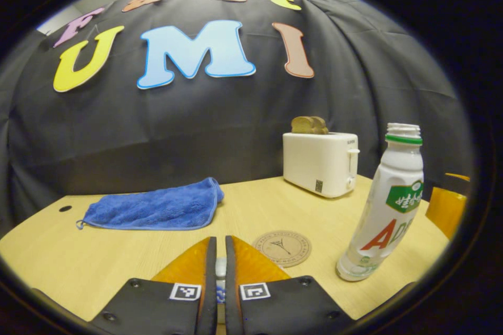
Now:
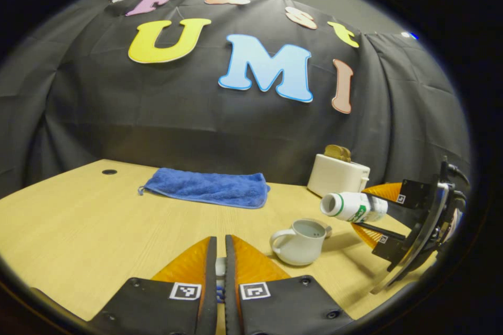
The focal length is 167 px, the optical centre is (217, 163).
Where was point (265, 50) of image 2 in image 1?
[185, 35]
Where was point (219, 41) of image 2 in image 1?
[135, 43]
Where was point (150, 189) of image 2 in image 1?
[87, 222]
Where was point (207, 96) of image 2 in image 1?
[130, 105]
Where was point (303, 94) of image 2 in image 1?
[241, 66]
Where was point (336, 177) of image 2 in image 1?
[314, 157]
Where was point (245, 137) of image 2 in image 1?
[183, 137]
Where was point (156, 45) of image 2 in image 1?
[75, 69]
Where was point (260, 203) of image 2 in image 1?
[205, 220]
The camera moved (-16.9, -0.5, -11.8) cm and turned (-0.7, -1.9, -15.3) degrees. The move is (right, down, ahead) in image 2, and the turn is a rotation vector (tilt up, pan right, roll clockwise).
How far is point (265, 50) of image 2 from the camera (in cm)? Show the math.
Match in image 1: (185, 35)
Lens distortion: too large to triangulate
Depth: about 55.1 cm
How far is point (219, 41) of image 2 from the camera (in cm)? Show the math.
Match in image 1: (135, 43)
Lens distortion: too large to triangulate
Depth: about 54.7 cm
